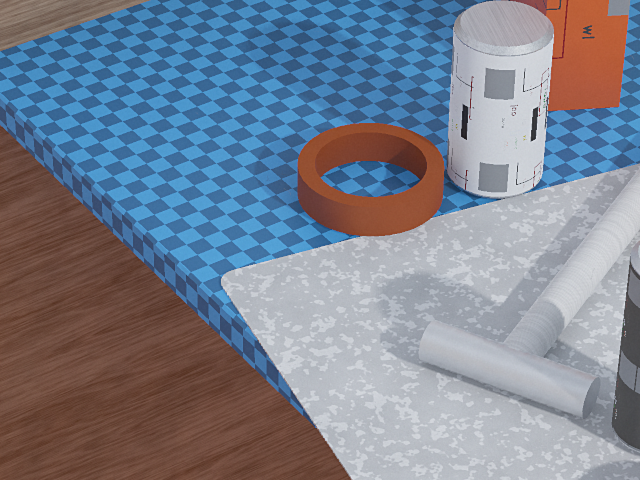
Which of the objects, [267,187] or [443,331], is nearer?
[443,331]

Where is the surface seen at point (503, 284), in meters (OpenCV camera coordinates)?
(0.119, 0.029, 1.556)

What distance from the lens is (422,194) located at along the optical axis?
1594mm

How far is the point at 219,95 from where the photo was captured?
5.682 ft

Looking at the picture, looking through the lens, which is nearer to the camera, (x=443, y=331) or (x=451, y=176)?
(x=443, y=331)

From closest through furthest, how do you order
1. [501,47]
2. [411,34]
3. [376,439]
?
[376,439] < [501,47] < [411,34]

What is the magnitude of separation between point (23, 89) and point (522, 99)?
38.1 cm

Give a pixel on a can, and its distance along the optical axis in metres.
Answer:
(499, 98), 1.578 metres

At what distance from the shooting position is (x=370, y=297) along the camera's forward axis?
1.54 m

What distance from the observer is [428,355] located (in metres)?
1.48

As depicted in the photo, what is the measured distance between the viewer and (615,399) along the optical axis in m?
1.42

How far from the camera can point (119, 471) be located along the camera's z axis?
2090 mm

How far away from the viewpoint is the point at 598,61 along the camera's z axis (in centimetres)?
169.9

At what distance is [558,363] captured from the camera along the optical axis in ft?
4.77

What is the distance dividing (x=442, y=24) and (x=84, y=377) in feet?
1.46

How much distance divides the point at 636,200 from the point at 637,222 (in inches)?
0.66

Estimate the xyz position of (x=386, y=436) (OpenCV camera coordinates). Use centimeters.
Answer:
(4.0, 11.8, 143.6)

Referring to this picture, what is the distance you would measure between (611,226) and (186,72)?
14.30 inches
